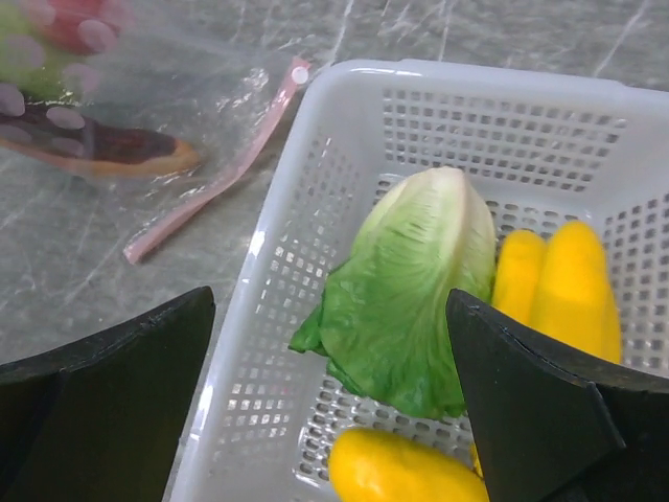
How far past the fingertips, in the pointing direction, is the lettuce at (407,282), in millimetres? Approximately 48 mm.
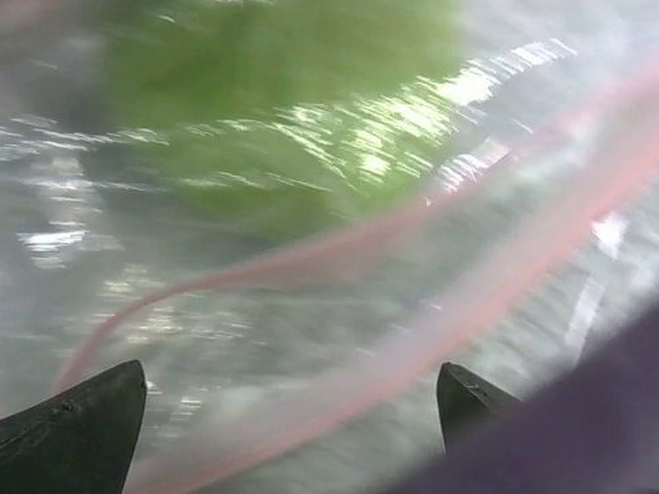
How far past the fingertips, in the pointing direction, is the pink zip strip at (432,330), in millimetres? Approximately 44 mm.
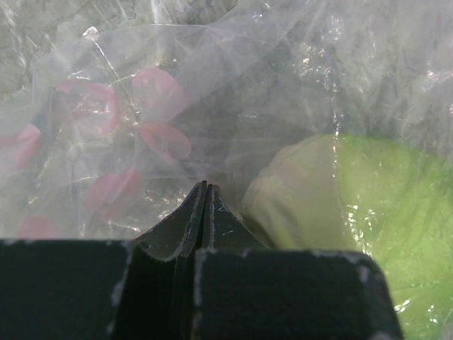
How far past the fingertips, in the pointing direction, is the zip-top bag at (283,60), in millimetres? Approximately 54 mm.
